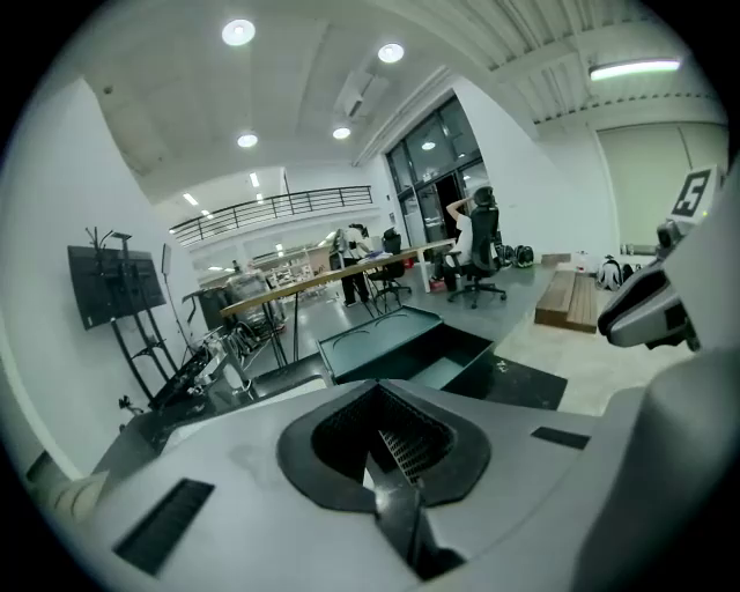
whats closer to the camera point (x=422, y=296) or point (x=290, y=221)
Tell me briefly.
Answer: The closer one is point (x=422, y=296).
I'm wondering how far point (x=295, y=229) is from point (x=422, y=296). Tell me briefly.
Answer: The distance is about 491 centimeters.
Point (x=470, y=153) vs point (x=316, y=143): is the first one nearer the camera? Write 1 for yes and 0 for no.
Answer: 1
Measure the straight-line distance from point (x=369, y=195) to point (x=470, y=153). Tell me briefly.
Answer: Roughly 421 centimeters in a straight line.
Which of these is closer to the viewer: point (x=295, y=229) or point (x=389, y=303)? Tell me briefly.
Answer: That would be point (x=389, y=303).
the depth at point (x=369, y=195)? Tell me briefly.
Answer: Roughly 654 centimeters.
